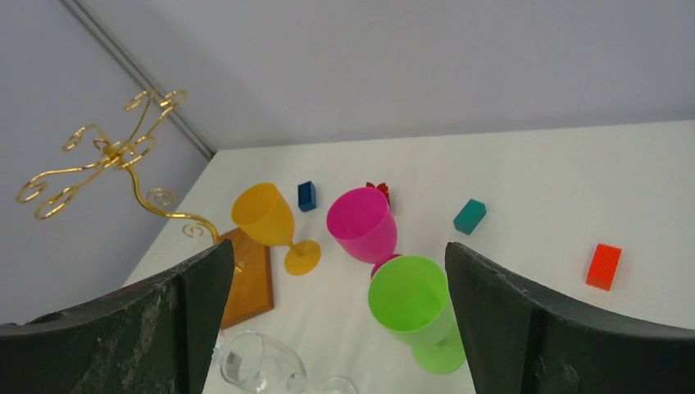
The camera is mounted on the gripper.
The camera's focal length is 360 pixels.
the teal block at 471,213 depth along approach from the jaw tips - 25.5 cm.
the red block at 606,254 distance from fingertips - 43.5 cm.
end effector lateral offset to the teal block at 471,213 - Right by 19.6 cm.
